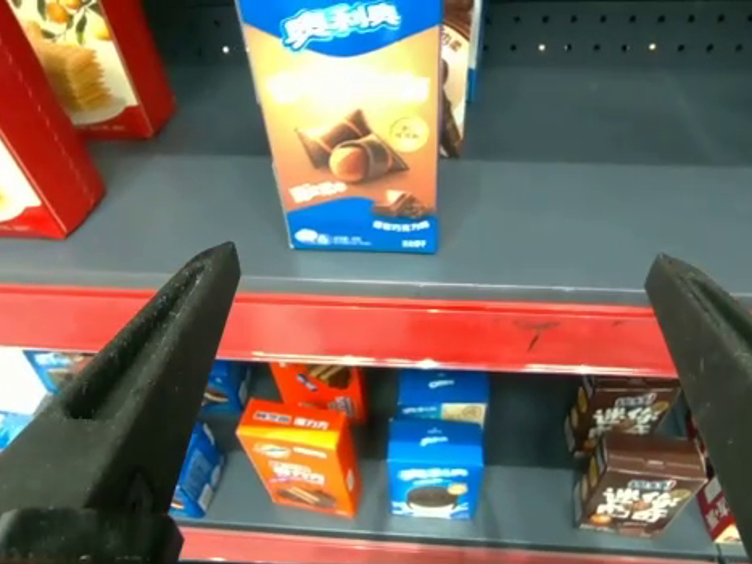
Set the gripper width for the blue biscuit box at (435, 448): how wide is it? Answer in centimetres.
9.7 cm wide.
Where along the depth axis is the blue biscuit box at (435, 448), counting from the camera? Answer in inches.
Its depth is about 21.9 in.
